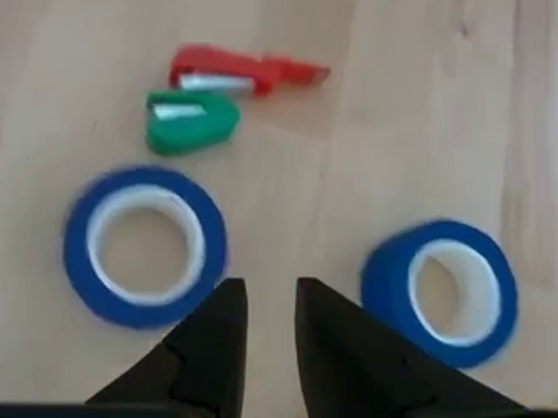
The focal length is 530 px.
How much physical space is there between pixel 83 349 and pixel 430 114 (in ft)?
0.669

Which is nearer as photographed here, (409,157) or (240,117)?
(240,117)

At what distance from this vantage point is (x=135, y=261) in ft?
0.706

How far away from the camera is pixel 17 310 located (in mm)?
196

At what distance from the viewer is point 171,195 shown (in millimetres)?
205

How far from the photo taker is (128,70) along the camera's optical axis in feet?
0.765

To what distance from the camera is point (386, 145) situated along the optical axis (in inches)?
10.58

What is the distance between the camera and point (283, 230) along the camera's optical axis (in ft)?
0.787

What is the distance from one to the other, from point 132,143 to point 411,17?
16.8 cm

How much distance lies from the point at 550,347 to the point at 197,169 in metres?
0.194

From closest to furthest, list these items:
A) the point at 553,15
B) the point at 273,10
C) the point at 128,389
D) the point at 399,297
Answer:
the point at 128,389 → the point at 399,297 → the point at 273,10 → the point at 553,15

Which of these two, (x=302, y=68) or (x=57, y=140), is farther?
(x=302, y=68)

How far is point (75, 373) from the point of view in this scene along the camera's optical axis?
0.198 m

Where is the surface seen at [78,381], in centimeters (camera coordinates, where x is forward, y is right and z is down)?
(19.7, -7.8, 6.8)

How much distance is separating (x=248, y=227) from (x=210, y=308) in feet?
0.486

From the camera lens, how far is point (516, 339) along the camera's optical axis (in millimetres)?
268

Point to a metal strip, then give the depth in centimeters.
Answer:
[216,81], 23.1 centimeters

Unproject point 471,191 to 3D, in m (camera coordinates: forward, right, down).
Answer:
(0.279, 0.096, -0.009)
